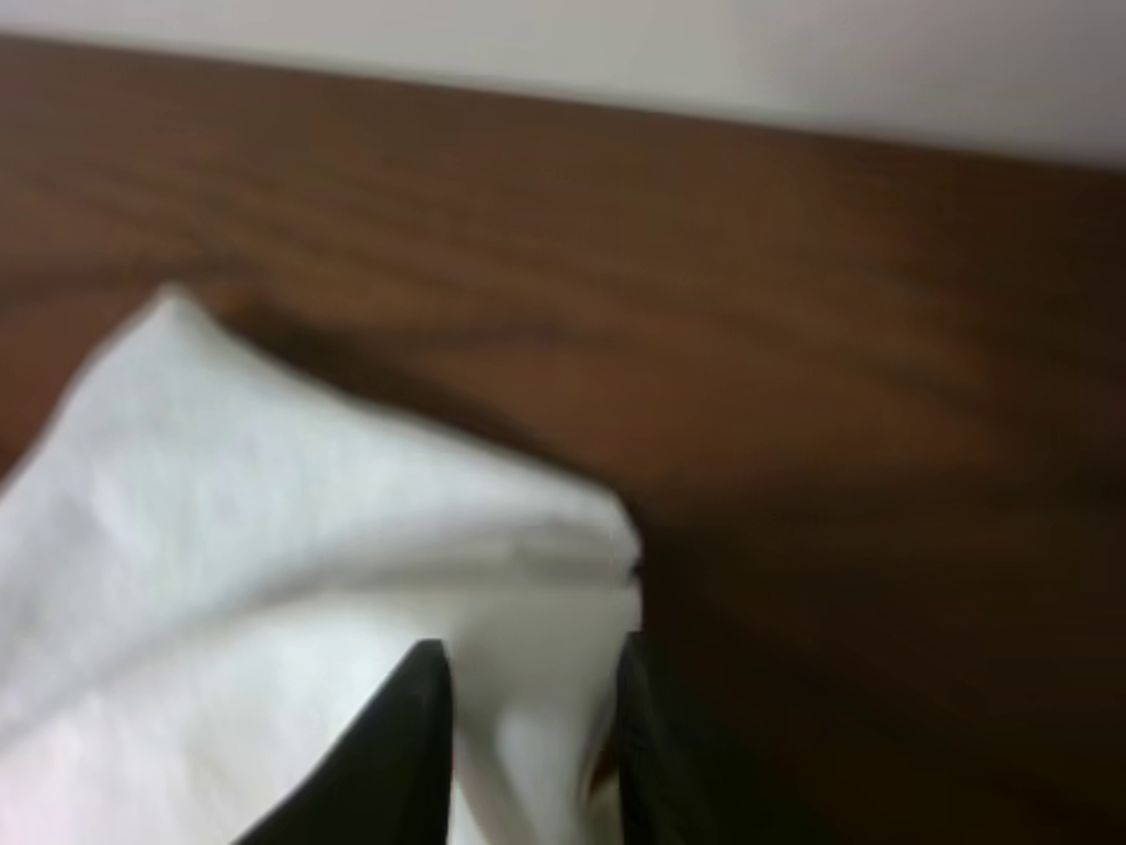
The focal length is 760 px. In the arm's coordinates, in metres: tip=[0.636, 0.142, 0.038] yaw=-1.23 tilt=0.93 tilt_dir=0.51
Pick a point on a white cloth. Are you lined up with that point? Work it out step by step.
White cloth: pixel (104, 677)
Spot straight below the gripper: (576, 732)
Offset right in the picture: about -0.080 m
Offset up in the picture: about 0.007 m
Picture right, in the arm's axes = (cos(yaw), sin(yaw)) = (cos(-1.23), sin(-1.23)) = (0.334, -0.942)
Picture up, in the arm's axes = (-sin(yaw), cos(yaw)) = (0.942, 0.334)
Move = offset right * picture right + offset up * picture up = -0.080 * (0.334, -0.942) + 0.007 * (0.942, 0.334) = (-0.020, 0.078) m
Goal = tip + move = (0.636, 0.142) + (-0.020, 0.078) = (0.616, 0.220) m
Length of the move = sqrt((-0.020)^2 + 0.078^2) = 0.081 m
Lined up (within 0.02 m)? 0.081 >= 0.02, so no
